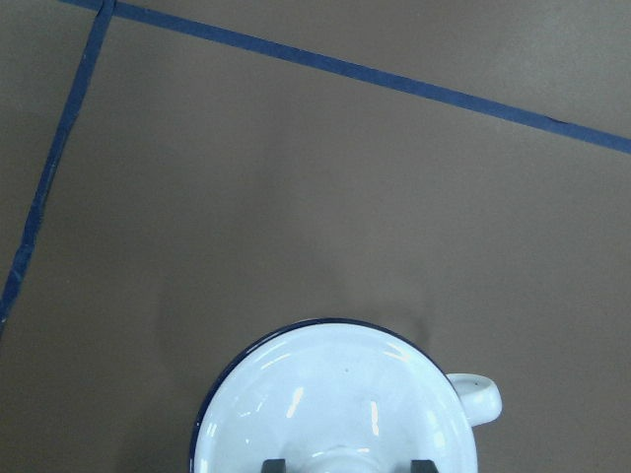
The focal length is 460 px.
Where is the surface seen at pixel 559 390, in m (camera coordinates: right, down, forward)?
(0.152, 0.094, 0.285)

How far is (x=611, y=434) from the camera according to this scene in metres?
0.28

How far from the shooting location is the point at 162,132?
0.29m

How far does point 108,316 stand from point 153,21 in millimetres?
192

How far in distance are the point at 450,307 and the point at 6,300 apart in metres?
0.27

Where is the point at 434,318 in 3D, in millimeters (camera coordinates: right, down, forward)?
(74, 50, 286)

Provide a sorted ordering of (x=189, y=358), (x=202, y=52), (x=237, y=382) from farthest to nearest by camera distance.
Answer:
(x=202, y=52) → (x=189, y=358) → (x=237, y=382)

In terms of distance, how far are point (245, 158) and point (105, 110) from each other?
94 millimetres

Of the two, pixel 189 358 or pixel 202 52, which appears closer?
pixel 189 358

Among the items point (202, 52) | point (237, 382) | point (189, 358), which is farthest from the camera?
point (202, 52)

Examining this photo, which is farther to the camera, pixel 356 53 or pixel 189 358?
pixel 356 53

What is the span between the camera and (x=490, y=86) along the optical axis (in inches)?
11.94

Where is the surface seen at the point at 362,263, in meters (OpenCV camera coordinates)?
(0.029, 0.015, 0.287)

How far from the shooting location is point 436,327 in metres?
0.28

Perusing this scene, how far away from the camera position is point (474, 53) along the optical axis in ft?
1.00

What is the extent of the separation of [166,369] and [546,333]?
0.24 m

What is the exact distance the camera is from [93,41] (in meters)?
0.30

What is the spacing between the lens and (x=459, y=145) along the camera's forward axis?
29.8 centimetres

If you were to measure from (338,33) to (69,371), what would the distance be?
10.67 inches

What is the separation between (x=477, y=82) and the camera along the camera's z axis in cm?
30.3

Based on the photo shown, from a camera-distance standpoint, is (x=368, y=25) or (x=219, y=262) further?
(x=368, y=25)

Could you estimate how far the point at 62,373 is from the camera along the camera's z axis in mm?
273

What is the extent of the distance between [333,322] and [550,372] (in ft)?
0.58
